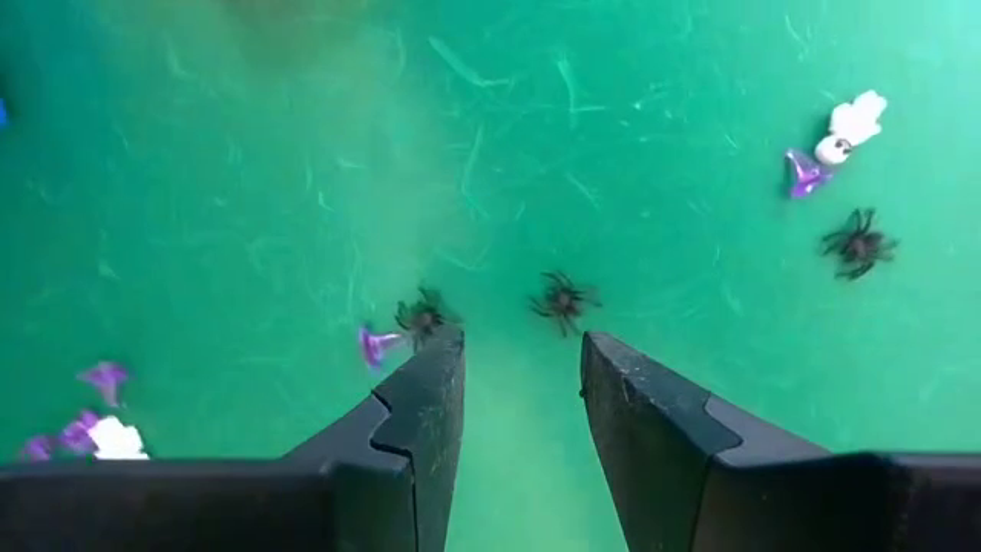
<question>Need the left-right offset of the small black spider at column 566, row 299 wrt the fingertips. Answer in cm.</question>
<answer>right: 2.8 centimeters</answer>
<question>Along the viewing direction, how far away is the small black spider at column 566, row 299? Answer in cm.</question>
<answer>24.7 centimeters</answer>
